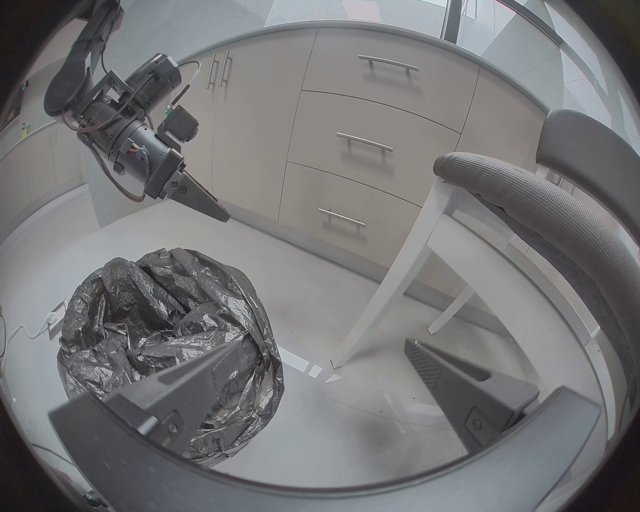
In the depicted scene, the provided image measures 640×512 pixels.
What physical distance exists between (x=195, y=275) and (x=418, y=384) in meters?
0.546

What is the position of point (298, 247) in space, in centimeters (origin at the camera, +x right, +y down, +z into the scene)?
(-9.2, -3.8, 73.1)

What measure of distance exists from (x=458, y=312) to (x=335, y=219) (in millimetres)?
639

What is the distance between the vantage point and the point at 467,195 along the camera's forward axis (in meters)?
0.132

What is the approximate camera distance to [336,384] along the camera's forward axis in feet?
1.099

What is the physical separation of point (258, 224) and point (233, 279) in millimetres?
642

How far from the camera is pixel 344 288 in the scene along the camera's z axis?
0.597 m

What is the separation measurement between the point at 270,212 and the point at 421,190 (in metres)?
0.510

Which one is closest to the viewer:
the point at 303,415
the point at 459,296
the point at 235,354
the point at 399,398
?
the point at 235,354

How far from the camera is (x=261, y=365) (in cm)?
13.2

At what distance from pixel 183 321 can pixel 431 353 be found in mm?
203

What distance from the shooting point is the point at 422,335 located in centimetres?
49.5

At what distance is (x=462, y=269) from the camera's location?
131 millimetres

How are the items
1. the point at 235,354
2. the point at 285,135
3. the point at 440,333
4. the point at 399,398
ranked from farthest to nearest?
the point at 440,333 > the point at 285,135 > the point at 399,398 > the point at 235,354

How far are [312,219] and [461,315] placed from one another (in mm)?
730

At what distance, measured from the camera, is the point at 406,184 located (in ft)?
1.372

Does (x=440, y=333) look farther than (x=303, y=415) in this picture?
Yes

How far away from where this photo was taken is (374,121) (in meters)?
0.365

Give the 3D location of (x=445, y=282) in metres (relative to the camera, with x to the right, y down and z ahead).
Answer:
(0.424, 0.087, 0.503)

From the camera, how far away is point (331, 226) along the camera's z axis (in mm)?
565

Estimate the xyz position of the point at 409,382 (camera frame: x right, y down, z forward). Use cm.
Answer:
(23.3, 32.9, 35.9)

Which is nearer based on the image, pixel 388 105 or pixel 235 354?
pixel 235 354
